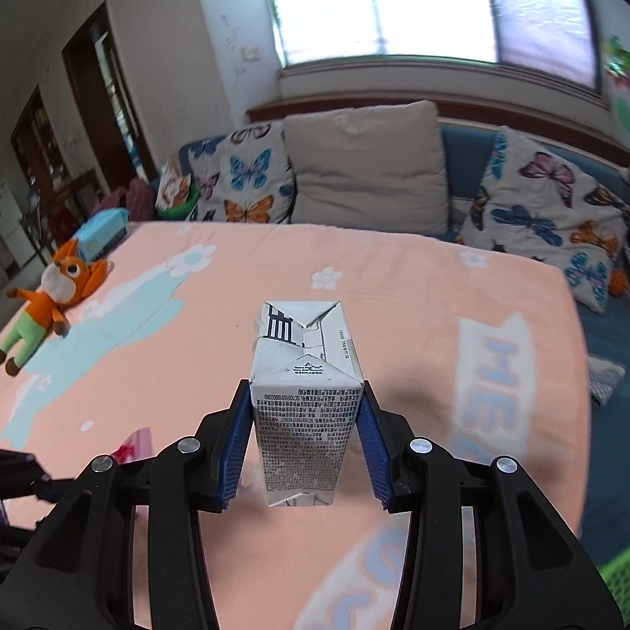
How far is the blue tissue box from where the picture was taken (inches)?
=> about 23 inches
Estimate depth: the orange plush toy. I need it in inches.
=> about 18 inches
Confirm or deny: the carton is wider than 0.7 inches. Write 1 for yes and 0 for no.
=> 1
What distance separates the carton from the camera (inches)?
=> about 5 inches
